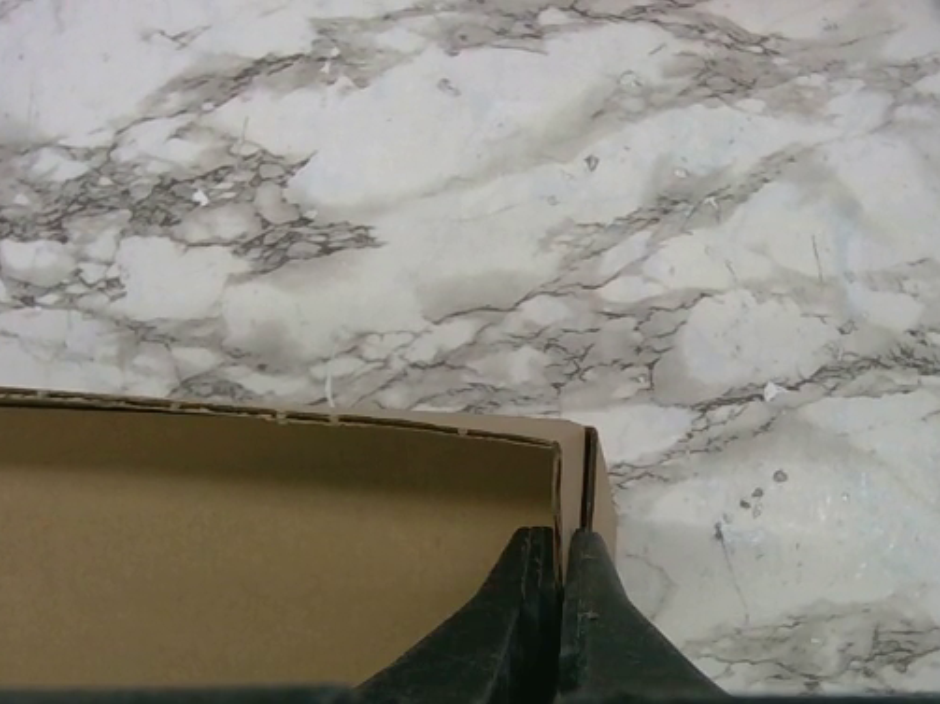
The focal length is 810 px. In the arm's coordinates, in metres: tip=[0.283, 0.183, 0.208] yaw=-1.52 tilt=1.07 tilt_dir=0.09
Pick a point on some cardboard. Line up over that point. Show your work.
Cardboard: pixel (56, 536)
Spot straight below the gripper: (621, 583)
Gap right in the image ≈ -0.131 m
Gap up in the image ≈ 0.008 m
Image right, in the arm's axes = (cos(yaw), sin(yaw)) = (cos(-1.52), sin(-1.52)) = (0.051, -0.999)
Image up, in the arm's axes = (-sin(yaw), cos(yaw)) = (0.999, 0.051)
Move = gap right × image right + gap up × image up = -0.131 × (0.051, -0.999) + 0.008 × (0.999, 0.051) = (0.001, 0.131) m
New position = tip + move = (0.283, 0.183) + (0.001, 0.131) = (0.284, 0.314) m
Distance to move = √(0.001² + 0.131²) = 0.131 m
Lined up before the move (within 0.02 m)? 0.131 ≥ 0.02, so no
